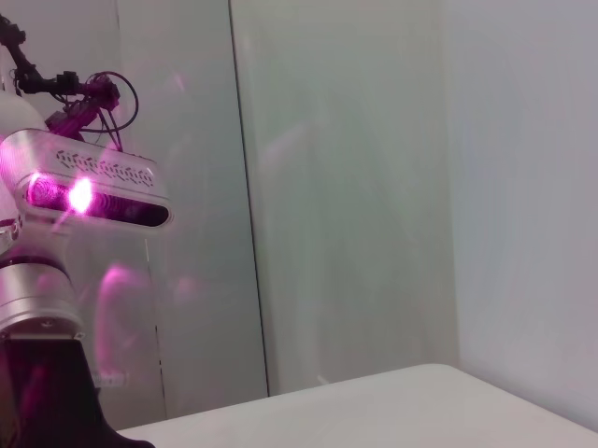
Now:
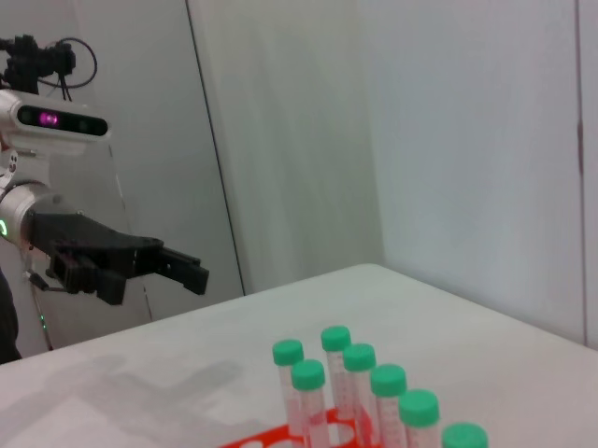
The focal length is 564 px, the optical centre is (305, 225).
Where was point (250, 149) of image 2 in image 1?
[290, 217]
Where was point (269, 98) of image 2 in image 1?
[316, 163]
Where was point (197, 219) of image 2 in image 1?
[225, 289]
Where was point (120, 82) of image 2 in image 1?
[159, 140]
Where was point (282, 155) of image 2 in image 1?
[325, 224]
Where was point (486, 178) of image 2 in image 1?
out of view
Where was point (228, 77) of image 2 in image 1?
[272, 140]
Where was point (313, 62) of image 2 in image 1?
[370, 124]
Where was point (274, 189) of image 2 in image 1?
[312, 261]
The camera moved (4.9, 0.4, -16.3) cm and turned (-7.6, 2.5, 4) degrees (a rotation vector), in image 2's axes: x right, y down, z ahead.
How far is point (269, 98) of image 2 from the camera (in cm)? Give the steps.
In image 1: (316, 163)
Lens distortion: small
With the camera's turn undone = (316, 163) rotated by (7.6, -2.5, -4) degrees = (284, 86)
Disparity in x = 284 - 269 = 15 px
Pixels from centre = 284 - 305 = -21 px
Depth = (focal length * move right - pixels from centre * move ahead) / disparity = (564 * 4.9 - (-21) * (-16.3)) / 15 = (2763.6 - 342.3) / 15 = 2421.3 / 15 = 161.4 cm
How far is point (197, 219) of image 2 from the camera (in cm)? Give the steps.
In image 1: (225, 289)
Lens distortion: small
With the camera's turn undone = (225, 289) rotated by (7.6, -2.5, -4) degrees = (202, 220)
Disparity in x = 202 - 197 = 5 px, too small to triangulate
Depth ≈ 216.7 cm
